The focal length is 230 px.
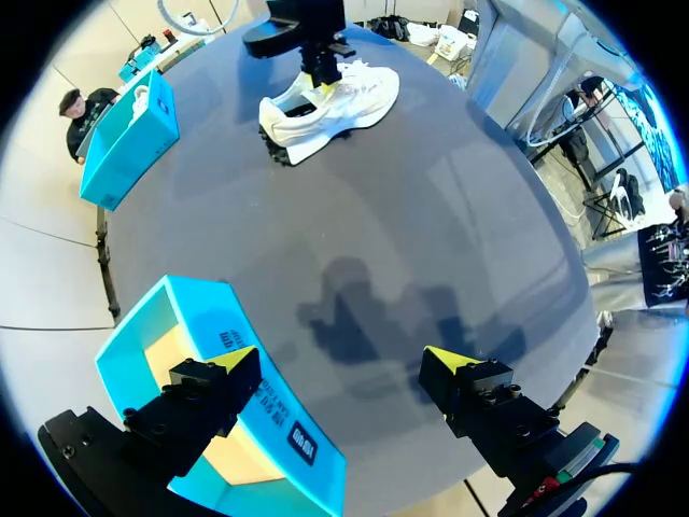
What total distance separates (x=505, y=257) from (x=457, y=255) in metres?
0.10

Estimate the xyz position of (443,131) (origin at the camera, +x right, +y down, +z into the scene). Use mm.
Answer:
(194, -254, 354)

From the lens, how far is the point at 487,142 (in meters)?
0.35

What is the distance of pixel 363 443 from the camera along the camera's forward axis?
28.8 centimetres

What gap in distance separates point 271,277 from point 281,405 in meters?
0.19

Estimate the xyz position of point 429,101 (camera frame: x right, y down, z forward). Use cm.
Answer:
(18.3, -34.3, 36.6)

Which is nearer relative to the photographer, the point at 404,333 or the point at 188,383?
the point at 188,383

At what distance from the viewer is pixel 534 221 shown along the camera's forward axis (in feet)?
1.06

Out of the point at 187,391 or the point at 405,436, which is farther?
the point at 405,436

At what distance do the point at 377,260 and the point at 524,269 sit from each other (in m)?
0.28

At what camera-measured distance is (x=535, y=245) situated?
0.32 m

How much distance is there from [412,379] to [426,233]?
225 millimetres

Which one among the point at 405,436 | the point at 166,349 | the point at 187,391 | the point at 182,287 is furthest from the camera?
the point at 166,349

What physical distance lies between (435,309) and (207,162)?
502 millimetres

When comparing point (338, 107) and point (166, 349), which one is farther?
point (166, 349)

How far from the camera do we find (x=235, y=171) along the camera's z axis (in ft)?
1.19

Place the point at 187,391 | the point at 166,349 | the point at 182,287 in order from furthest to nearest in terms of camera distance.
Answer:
1. the point at 166,349
2. the point at 182,287
3. the point at 187,391

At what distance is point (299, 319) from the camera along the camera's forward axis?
0.32 m

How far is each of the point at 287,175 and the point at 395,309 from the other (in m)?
0.28

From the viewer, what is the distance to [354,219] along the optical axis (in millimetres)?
339

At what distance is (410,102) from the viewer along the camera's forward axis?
367 millimetres

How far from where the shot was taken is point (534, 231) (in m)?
0.32

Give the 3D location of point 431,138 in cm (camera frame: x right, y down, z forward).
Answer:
(16.4, -23.2, 35.3)
